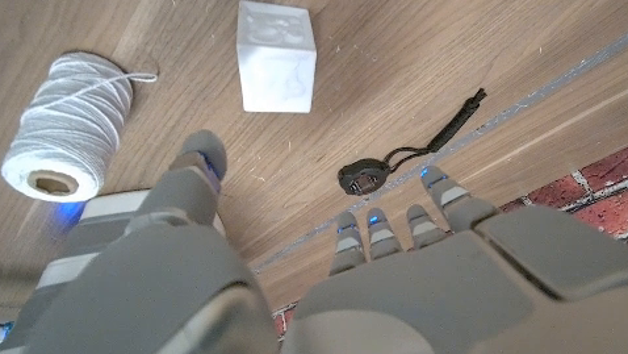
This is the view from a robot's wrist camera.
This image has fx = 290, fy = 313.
Give me the width of the white cube, please. (Unit: m) 0.050 m.
I want to know how far the white cube is from the camera. (Unit: m) 0.195 m.
